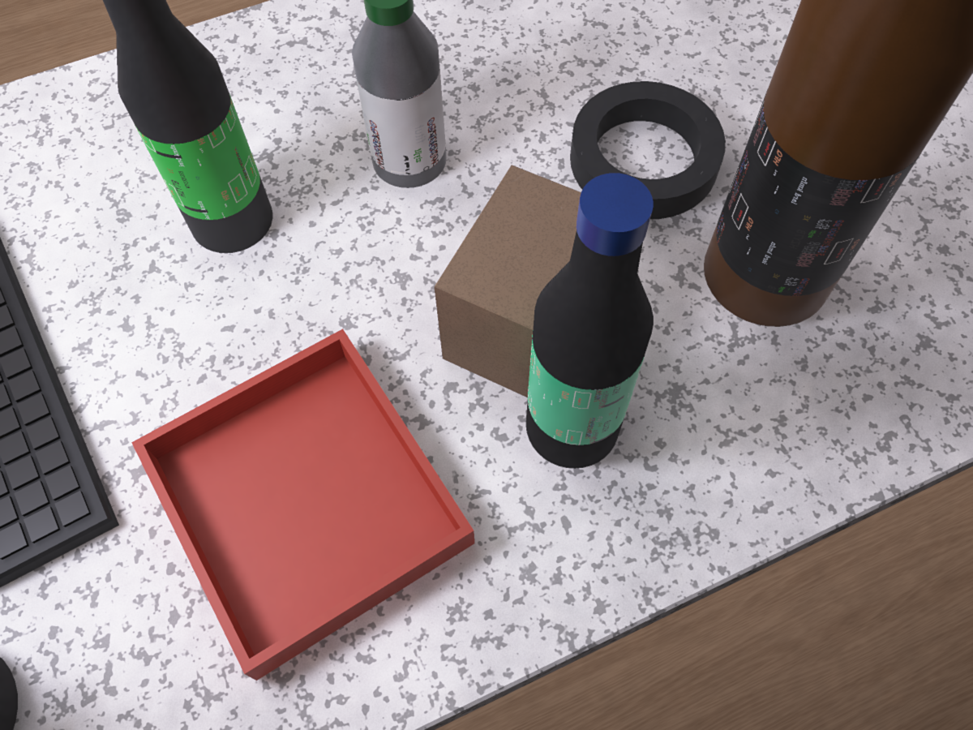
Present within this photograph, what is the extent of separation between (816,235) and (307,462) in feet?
1.095

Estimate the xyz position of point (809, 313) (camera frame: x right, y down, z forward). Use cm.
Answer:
(21.7, -3.5, 59.0)

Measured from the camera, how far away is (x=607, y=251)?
0.364m

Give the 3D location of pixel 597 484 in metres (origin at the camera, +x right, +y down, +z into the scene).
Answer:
(0.069, 0.074, 0.546)

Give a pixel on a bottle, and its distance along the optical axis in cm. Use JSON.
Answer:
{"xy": [591, 328], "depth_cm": 41.1}

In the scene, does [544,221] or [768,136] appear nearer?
[768,136]

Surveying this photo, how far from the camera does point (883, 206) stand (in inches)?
19.41

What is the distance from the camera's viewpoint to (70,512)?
20.61 inches

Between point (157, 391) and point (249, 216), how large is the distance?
0.134m

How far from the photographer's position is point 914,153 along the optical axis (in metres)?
0.450

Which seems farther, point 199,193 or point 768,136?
point 199,193

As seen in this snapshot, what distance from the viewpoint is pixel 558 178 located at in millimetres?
655

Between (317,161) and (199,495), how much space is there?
0.884 feet

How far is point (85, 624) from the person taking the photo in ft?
1.673

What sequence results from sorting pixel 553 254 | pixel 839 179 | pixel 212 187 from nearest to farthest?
pixel 839 179
pixel 553 254
pixel 212 187

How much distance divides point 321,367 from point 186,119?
0.173m

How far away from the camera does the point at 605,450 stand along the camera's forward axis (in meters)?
0.540

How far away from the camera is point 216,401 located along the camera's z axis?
54.4cm
